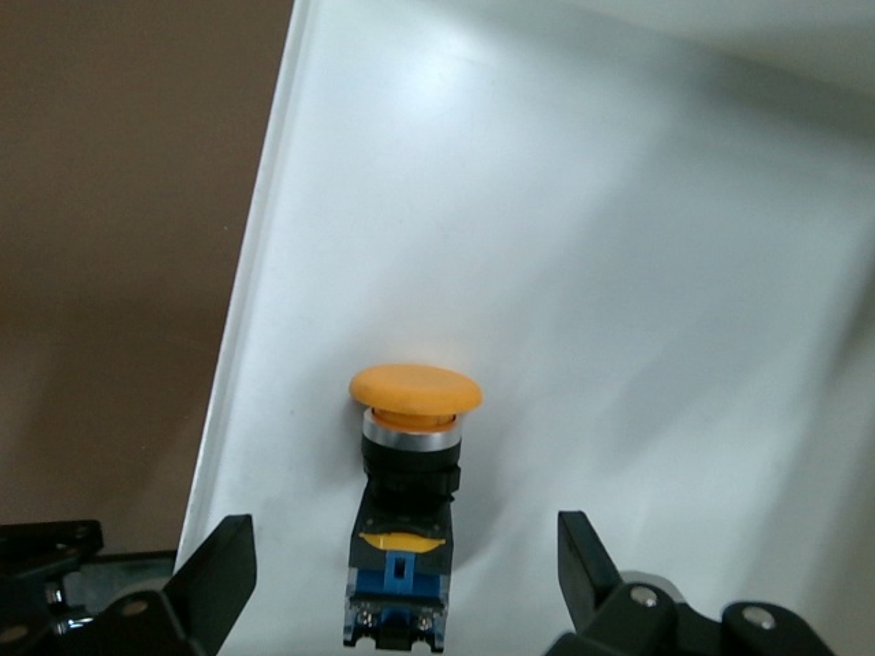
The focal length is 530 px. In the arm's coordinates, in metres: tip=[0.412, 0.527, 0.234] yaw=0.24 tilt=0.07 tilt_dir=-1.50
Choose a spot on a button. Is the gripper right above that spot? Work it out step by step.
Button: pixel (409, 466)
Where the gripper would land: (405, 522)
Offset right in the image ≈ 0.001 m
Offset up in the image ≈ 0.015 m
Image right, in the arm's axes = (cos(yaw), sin(yaw)) = (cos(0.24), sin(0.24)) = (0.971, 0.238)
Image up, in the arm's axes = (-sin(yaw), cos(yaw)) = (-0.238, 0.971)
Move = offset right × image right + offset up × image up = 0.001 × (0.971, 0.238) + 0.015 × (-0.238, 0.971) = (-0.003, 0.015) m
Goal = tip + move = (0.412, 0.527) + (-0.003, 0.015) = (0.409, 0.542) m
Distance to move = √((-0.003)² + 0.015²) = 0.015 m
Lined up (within 0.02 m)? 0.015 < 0.02, so yes
